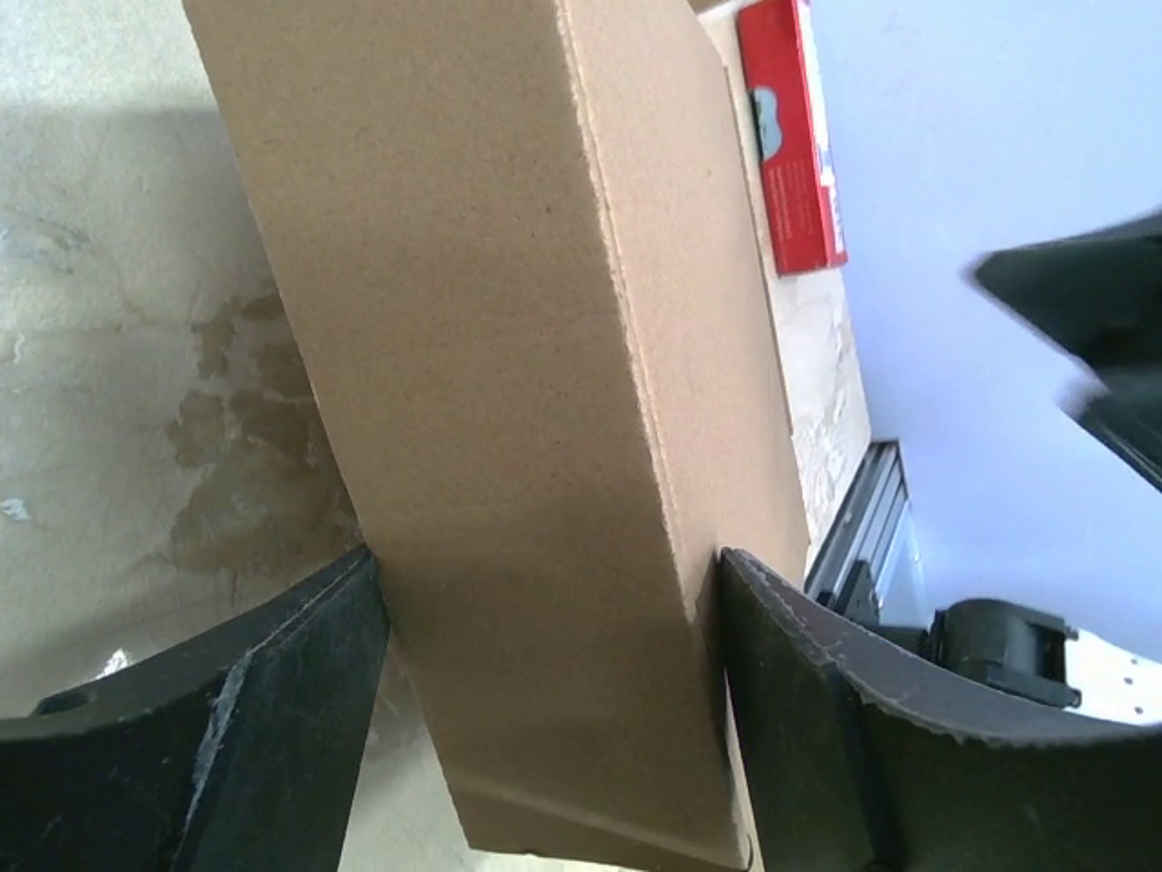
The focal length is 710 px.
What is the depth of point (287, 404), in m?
0.202
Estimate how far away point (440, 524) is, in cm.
11.8
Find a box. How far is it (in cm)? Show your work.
Pixel: (781, 62)
Endpoints: (760, 139), (826, 129)
Size in the image = √((826 - 760)² + (139 - 129)²) = 67 px
Actual size ≈ 4.6 cm
Depth = focal length × actual size / size in the image = 710 × 4.6 / 67 = 48.7 cm
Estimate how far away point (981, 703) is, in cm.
7.1
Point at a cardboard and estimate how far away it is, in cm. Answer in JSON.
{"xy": [498, 191], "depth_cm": 9.8}
